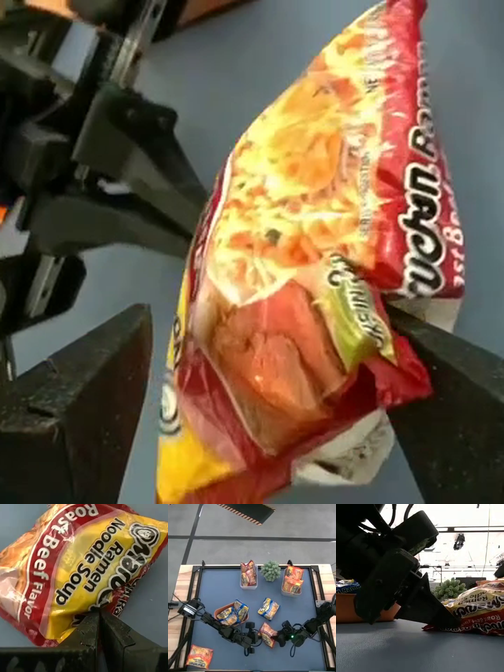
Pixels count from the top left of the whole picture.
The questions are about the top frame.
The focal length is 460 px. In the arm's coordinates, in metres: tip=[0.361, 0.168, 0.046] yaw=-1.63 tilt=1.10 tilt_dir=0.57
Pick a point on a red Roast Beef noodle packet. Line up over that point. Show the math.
Red Roast Beef noodle packet: at (314, 267)
Where the gripper would land: (270, 327)
Error right in the image ~ 0.019 m
Error up in the image ~ 0.008 m
Image right, in the arm's axes = (cos(yaw), sin(yaw)) = (cos(-1.63), sin(-1.63)) = (-0.059, -0.998)
Image up, in the arm's axes = (-sin(yaw), cos(yaw)) = (0.998, -0.059)
Move = error right * image right + error up * image up = 0.019 * (-0.059, -0.998) + 0.008 * (0.998, -0.059) = (0.007, -0.019) m
Target = tip + move = (0.361, 0.168) + (0.007, -0.019) = (0.368, 0.149) m
Distance to move = sqrt(0.007**2 + (-0.019)**2) = 0.02025 m
Lined up before the move (within 0.02 m)? 0.02025 >= 0.02, so no
